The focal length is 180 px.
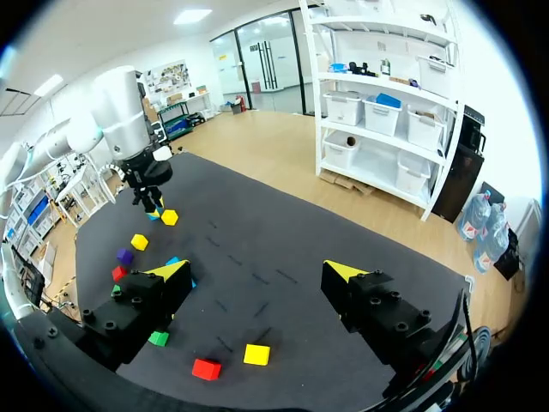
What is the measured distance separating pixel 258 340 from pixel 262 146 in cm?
240.3

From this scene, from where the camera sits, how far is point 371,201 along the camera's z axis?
136.1cm

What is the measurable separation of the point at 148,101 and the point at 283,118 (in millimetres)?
2852

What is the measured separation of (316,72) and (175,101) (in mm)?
3670

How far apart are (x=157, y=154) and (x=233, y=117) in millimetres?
2291

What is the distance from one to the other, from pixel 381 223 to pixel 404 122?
93.1 cm

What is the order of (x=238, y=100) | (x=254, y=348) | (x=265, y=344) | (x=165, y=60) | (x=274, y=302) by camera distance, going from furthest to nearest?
(x=238, y=100) → (x=165, y=60) → (x=274, y=302) → (x=265, y=344) → (x=254, y=348)

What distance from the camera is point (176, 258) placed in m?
0.325

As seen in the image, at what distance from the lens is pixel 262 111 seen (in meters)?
3.889

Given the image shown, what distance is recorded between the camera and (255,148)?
2.432 m

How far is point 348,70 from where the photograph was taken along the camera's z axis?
39.57 inches

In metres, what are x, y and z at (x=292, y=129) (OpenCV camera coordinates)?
(0.487, -1.139, 2.766)

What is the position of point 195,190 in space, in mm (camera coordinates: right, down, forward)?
(-209, -26, 541)

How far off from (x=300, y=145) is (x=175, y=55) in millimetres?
3689

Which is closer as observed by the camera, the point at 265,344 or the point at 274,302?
the point at 265,344

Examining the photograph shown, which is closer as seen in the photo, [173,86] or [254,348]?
[254,348]

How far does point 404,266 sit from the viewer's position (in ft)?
0.826

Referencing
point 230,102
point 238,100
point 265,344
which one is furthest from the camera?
point 230,102

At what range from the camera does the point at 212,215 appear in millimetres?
445

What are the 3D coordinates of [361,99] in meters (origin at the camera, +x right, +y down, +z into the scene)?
(0.730, -0.729, 1.036)

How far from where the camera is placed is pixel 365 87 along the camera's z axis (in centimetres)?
122.8

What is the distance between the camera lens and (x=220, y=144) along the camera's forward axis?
8.956ft

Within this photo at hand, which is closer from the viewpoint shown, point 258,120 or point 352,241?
point 352,241
